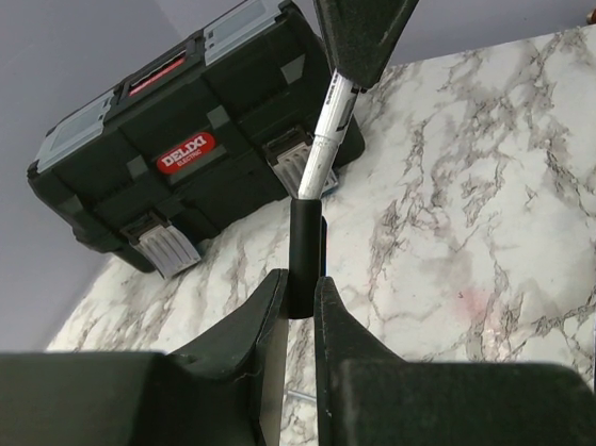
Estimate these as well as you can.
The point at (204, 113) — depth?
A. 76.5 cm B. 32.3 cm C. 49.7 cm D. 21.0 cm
C
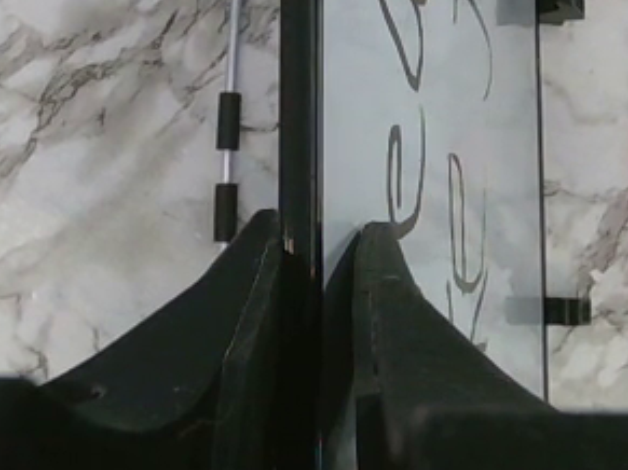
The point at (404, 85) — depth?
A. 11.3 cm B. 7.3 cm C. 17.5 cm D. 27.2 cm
C
